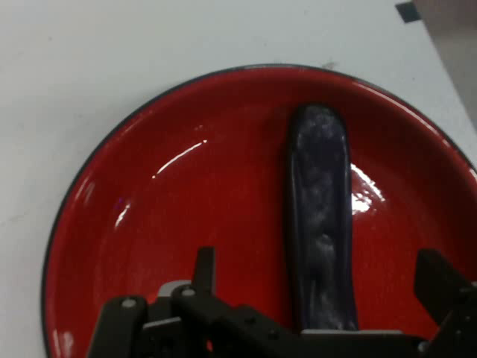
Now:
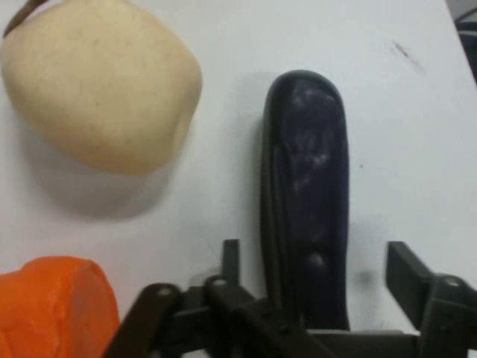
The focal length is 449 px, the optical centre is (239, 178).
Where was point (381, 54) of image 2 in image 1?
out of view
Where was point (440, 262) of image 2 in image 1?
out of view
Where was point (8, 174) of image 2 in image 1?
out of view
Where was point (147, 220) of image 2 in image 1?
out of view
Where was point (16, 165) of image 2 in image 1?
out of view
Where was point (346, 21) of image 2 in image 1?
out of view
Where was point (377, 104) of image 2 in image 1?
out of view
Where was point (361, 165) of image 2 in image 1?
out of view
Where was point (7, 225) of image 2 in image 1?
out of view
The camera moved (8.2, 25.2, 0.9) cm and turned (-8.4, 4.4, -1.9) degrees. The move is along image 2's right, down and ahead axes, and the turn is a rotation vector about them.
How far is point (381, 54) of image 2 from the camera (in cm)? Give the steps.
In image 1: out of view, so can't triangulate
Depth by eye ~ 24.6 cm
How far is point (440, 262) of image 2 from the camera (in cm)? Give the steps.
In image 1: out of view, so can't triangulate
Depth by eye ~ 22.7 cm
